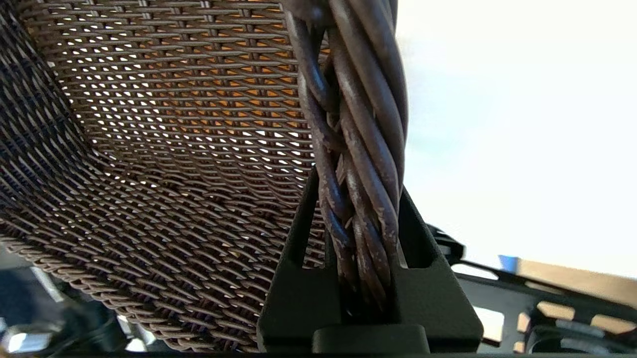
From the look of it, pixel column 462, row 233 is 0.37m from the camera.
Pixel column 475, row 231 appears at a camera distance of 0.36m.
